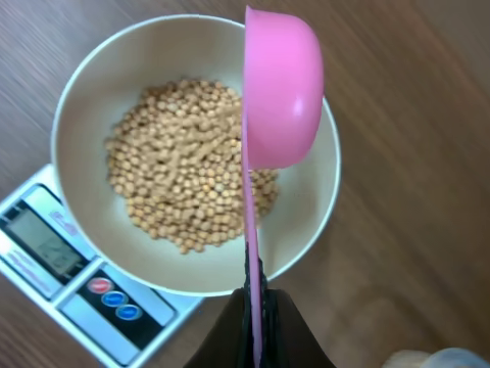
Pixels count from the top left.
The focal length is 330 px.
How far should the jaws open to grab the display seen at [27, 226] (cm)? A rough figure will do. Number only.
2
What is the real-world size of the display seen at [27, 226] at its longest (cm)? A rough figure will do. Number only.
5
